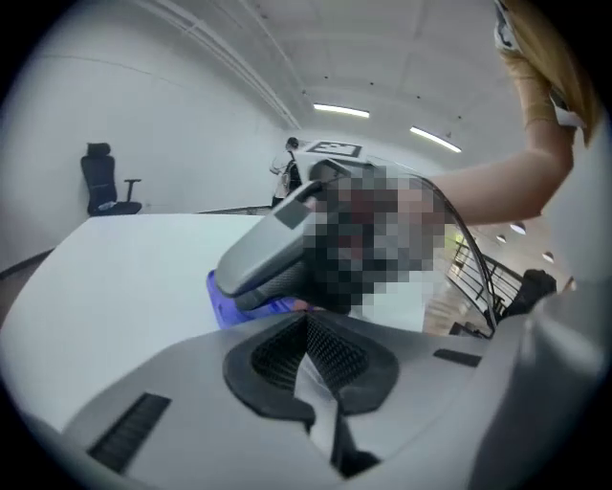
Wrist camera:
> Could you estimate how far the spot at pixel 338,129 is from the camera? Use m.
About 3.463 meters.
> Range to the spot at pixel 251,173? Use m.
About 3.276 meters.
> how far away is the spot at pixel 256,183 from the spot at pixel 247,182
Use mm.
About 393 millimeters.
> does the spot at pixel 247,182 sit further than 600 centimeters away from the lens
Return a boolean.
False
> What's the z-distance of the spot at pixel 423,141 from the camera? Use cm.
About 286.6 centimeters.
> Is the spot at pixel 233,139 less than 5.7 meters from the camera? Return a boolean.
True
